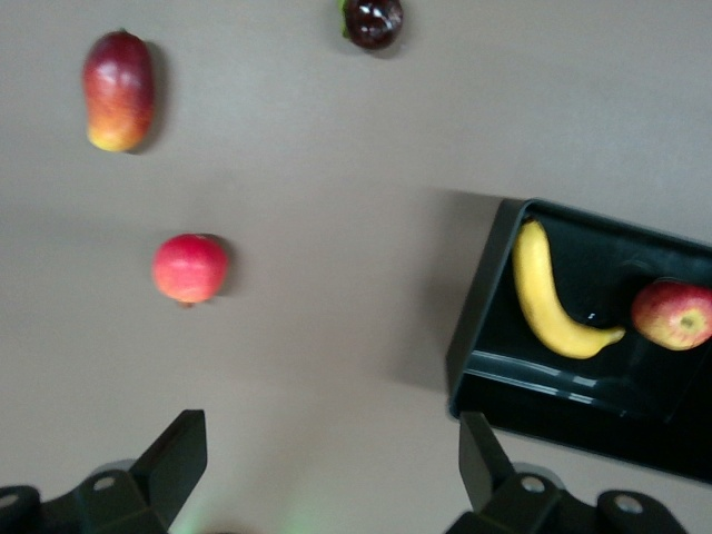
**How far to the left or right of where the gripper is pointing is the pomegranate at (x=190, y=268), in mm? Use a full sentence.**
The off-center distance of the pomegranate at (x=190, y=268) from the gripper centerline is 173 mm to the left.

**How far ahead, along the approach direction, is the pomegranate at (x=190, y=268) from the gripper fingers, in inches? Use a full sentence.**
Ignoring sideways offset, the pomegranate at (x=190, y=268) is ahead of the fingertips along the tool axis by 12 in.

